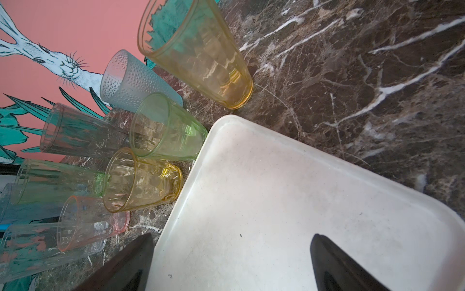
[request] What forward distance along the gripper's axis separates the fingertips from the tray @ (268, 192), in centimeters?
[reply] 9.9 centimeters more.
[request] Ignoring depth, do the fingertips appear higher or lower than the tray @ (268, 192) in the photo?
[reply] The fingertips are lower in the photo.
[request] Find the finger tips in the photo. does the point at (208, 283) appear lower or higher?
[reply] The point at (208, 283) is lower in the photo.
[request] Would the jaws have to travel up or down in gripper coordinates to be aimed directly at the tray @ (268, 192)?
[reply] You'd move down.
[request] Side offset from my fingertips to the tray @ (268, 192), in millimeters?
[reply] Approximately 50 millimeters right.
